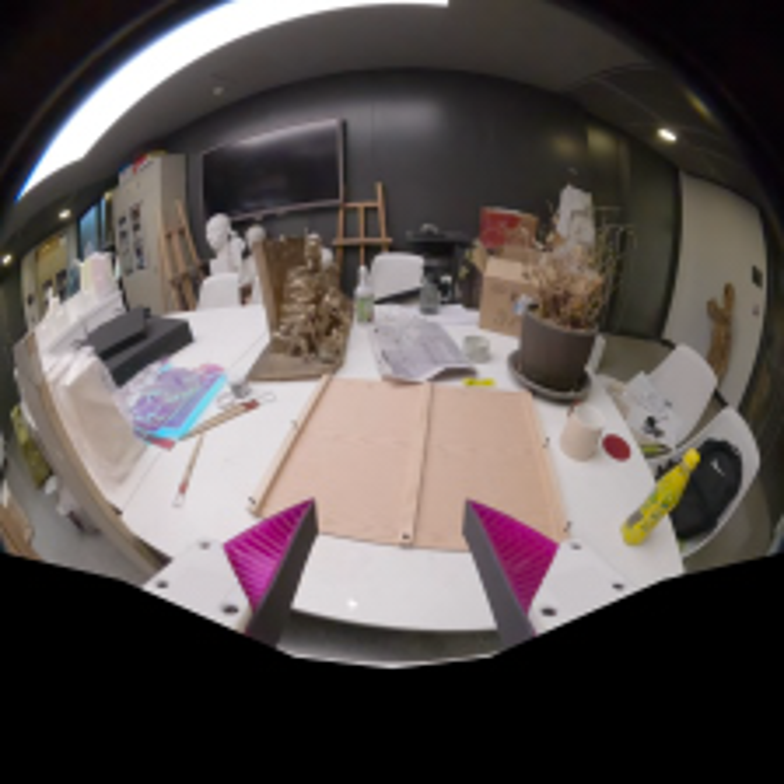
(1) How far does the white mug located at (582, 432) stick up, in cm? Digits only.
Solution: 9.2
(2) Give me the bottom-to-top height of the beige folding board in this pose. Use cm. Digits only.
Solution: 1.9
